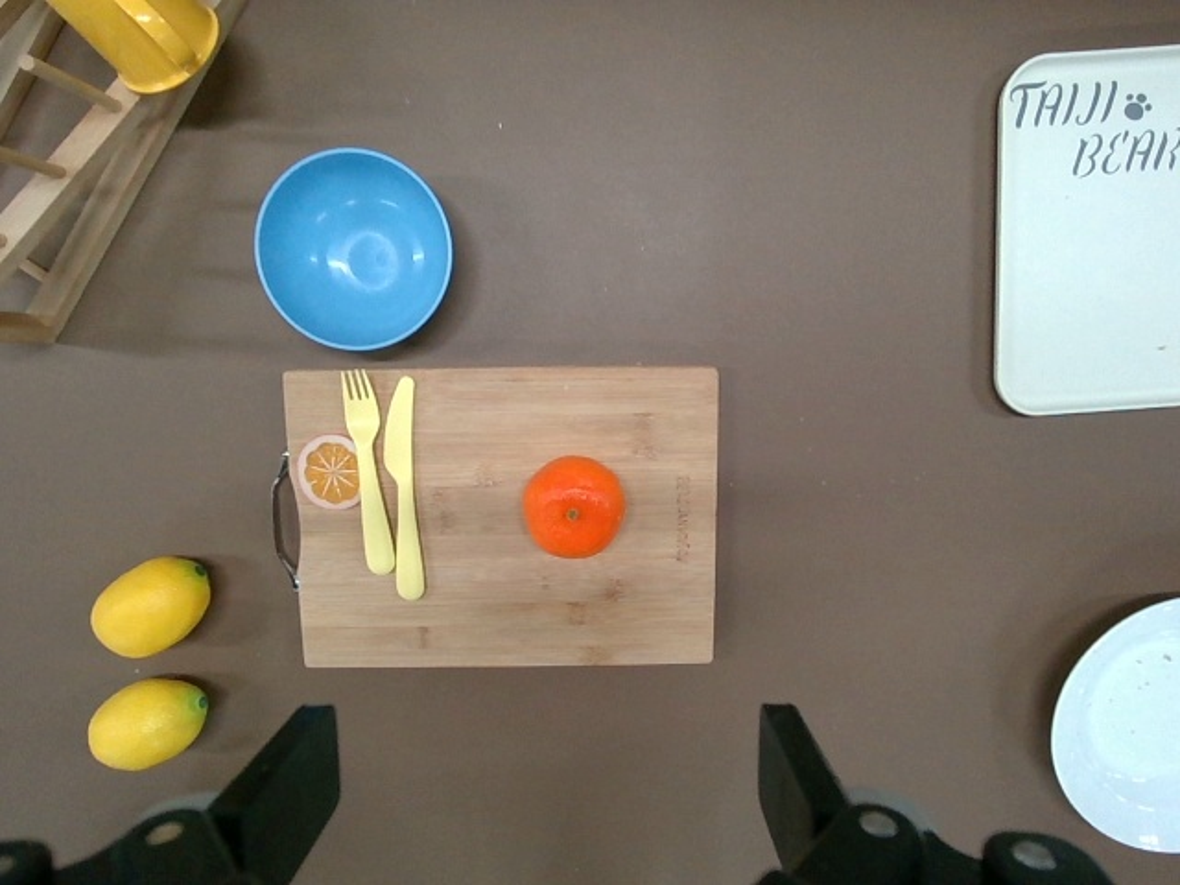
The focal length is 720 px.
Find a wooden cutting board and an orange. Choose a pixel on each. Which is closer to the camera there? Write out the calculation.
Wooden cutting board: at (506, 603), depth ≈ 56.7 cm
Orange: at (576, 502), depth ≈ 49.6 cm
Compare the depths: 49.6 < 56.7
Closer to the camera: orange
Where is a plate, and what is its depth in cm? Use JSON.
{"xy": [1116, 718], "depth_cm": 59.5}
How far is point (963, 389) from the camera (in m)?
0.558
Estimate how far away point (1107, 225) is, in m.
0.541
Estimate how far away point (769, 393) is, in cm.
55.7
